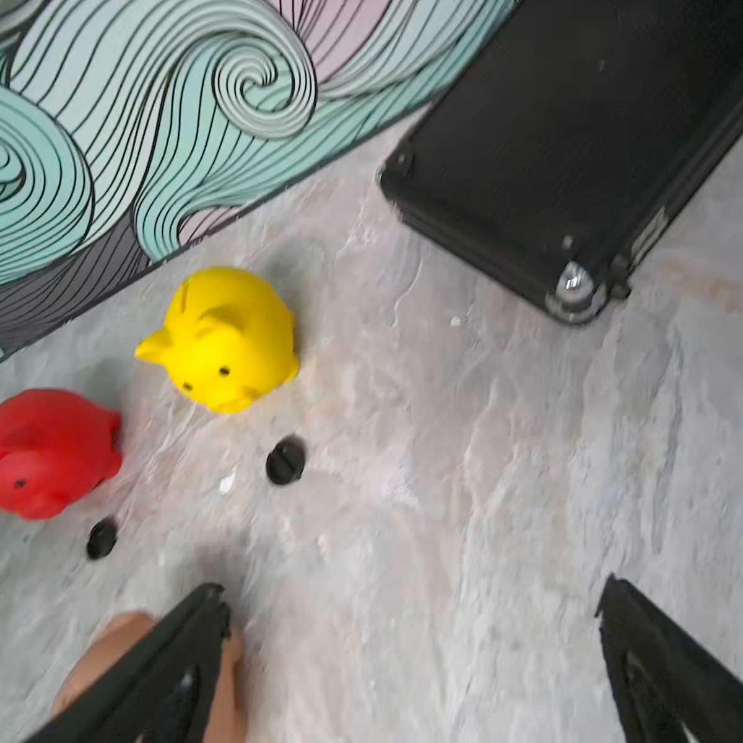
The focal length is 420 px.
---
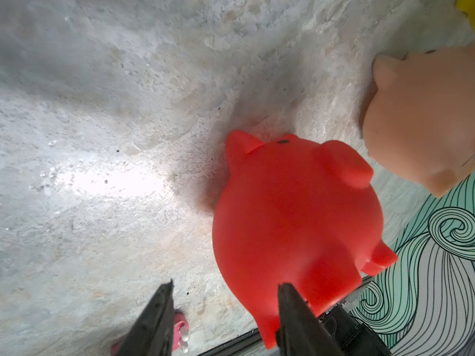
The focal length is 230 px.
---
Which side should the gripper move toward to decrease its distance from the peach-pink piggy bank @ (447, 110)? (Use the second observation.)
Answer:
right
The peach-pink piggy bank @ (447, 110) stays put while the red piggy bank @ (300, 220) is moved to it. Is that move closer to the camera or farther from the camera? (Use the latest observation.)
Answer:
farther
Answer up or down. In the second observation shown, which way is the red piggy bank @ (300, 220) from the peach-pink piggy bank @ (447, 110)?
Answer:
down
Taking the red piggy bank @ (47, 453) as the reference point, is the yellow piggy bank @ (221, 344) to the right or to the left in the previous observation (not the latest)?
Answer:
right
